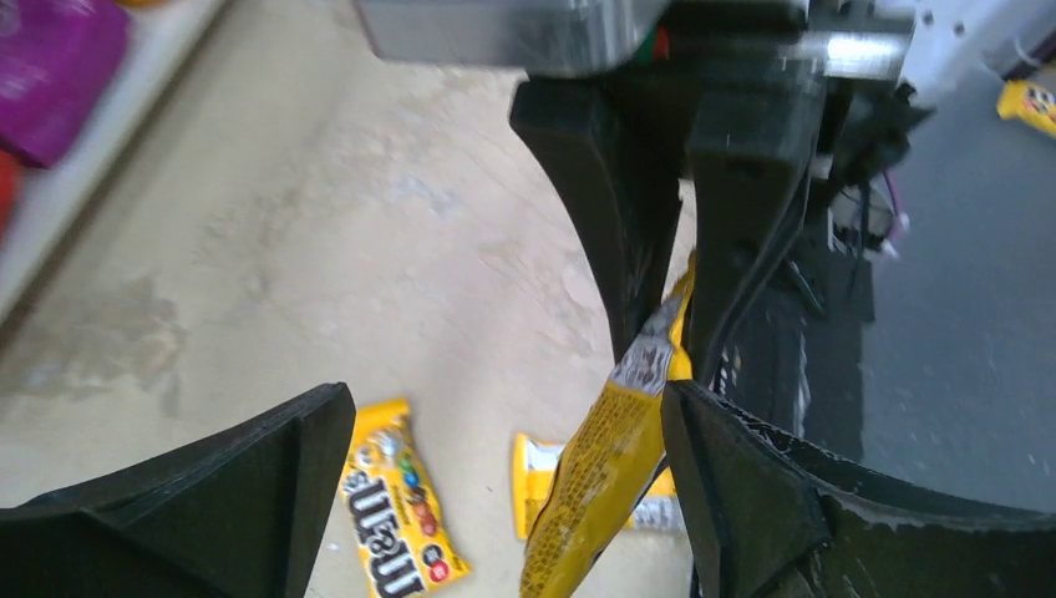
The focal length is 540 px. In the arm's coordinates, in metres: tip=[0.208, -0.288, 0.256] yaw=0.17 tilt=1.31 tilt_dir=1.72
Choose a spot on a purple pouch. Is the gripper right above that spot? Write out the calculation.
Purple pouch: pixel (64, 36)
Where the gripper would land: (496, 505)
Error right in the picture ≈ -0.288 m
Error up in the picture ≈ 0.263 m
Picture right, in the arm's axes = (cos(yaw), sin(yaw)) = (cos(0.17), sin(0.17)) = (0.986, 0.169)
Picture up, in the arm's axes = (-sin(yaw), cos(yaw)) = (-0.169, 0.986)
Move = error right · picture right + error up · picture up = -0.288 · (0.986, 0.169) + 0.263 · (-0.169, 0.986) = (-0.328, 0.211) m
Goal = tip + move = (0.208, -0.288) + (-0.328, 0.211) = (-0.120, -0.077) m
Length of the move = √((-0.328)² + 0.211²) = 0.390 m
Lined up (within 0.02 m)? 0.390 ≥ 0.02, so no
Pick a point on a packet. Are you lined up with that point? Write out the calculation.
Packet: pixel (412, 563)
Where the gripper would land: (496, 505)
Error right in the picture ≈ -0.050 m
Error up in the picture ≈ -0.036 m
Picture right, in the arm's axes = (cos(yaw), sin(yaw)) = (cos(0.17), sin(0.17)) = (0.986, 0.169)
Picture up, in the arm's axes = (-sin(yaw), cos(yaw)) = (-0.169, 0.986)
Move = error right · picture right + error up · picture up = -0.050 · (0.986, 0.169) + (-0.036) · (-0.169, 0.986) = (-0.043, -0.044) m
Goal = tip + move = (0.208, -0.288) + (-0.043, -0.044) = (0.165, -0.332) m
Length of the move = √((-0.043)² + (-0.044)²) = 0.062 m
Lined up (within 0.02 m)? 0.062 ≥ 0.02, so no
